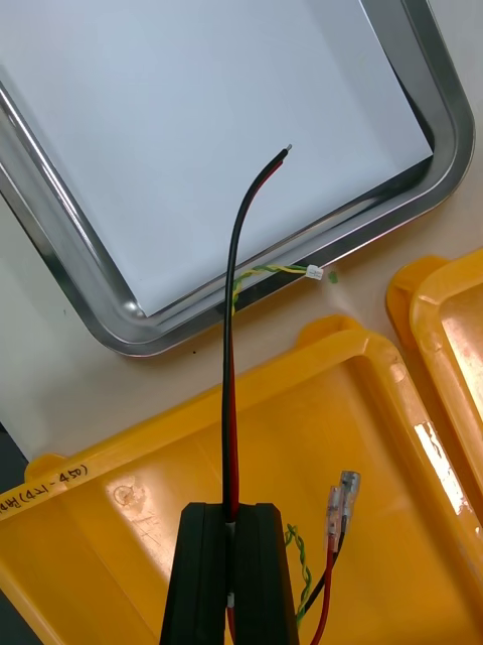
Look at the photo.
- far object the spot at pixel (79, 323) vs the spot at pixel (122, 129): spot at pixel (79, 323)
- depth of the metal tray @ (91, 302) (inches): 10.0
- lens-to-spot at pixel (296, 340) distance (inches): 11.1
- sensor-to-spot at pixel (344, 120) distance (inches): 9.5
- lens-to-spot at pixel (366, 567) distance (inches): 12.6
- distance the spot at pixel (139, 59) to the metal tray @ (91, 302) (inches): 6.1
